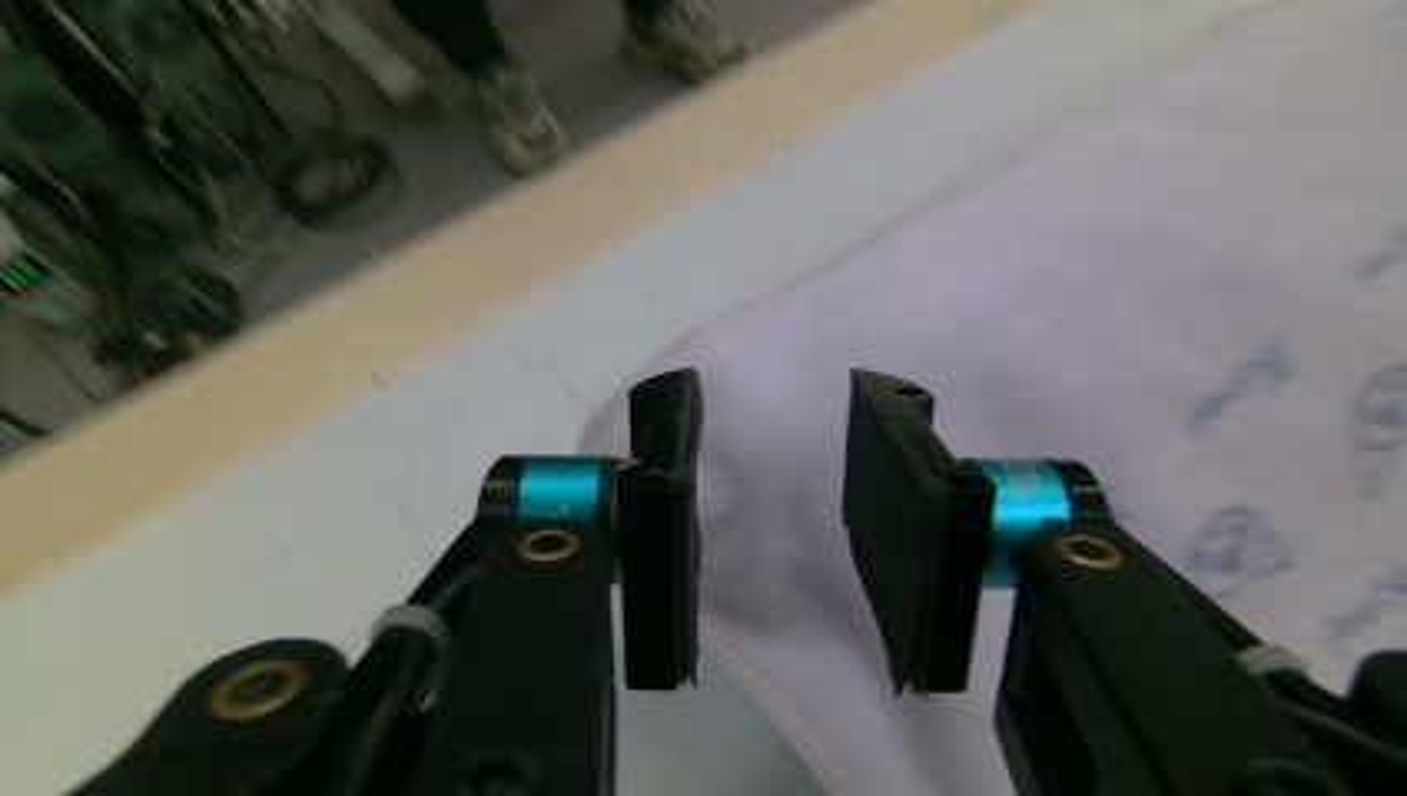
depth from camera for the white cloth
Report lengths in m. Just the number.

0.259

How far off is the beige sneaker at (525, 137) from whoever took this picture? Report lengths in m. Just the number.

1.254

